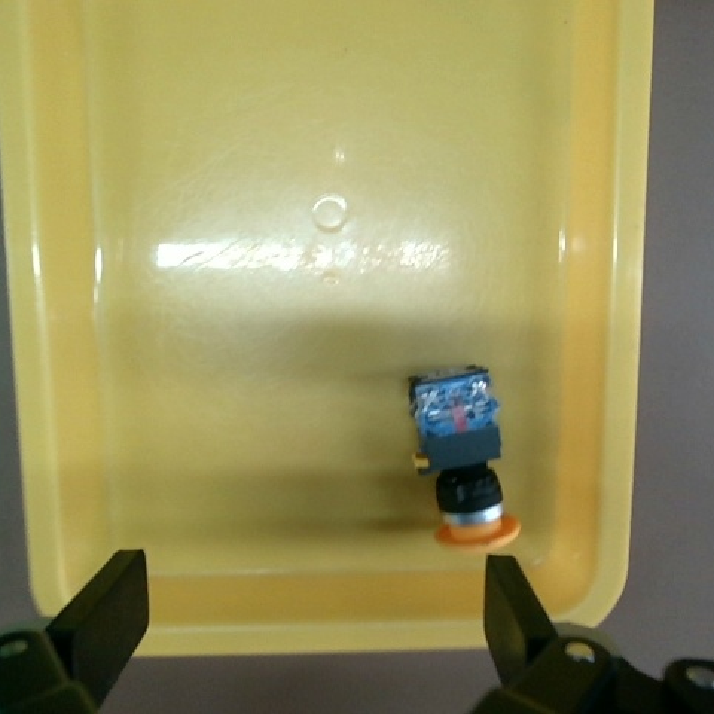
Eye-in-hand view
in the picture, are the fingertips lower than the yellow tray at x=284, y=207 yes
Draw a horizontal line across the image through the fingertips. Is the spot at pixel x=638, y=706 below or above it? below
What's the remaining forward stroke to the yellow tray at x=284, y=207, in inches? 4.4 inches
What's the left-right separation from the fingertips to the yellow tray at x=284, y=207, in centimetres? 2.2 centimetres left
